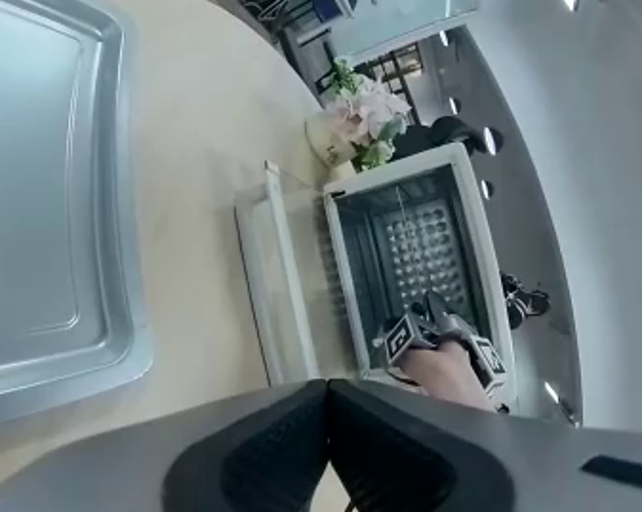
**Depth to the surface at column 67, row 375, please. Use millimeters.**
134 mm

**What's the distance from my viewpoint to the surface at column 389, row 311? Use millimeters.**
503 mm

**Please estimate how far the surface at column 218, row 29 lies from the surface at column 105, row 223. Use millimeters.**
366 mm

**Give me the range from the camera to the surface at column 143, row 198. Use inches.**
8.7 in

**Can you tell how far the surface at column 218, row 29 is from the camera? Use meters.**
0.356 m

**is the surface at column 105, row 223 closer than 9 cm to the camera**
No

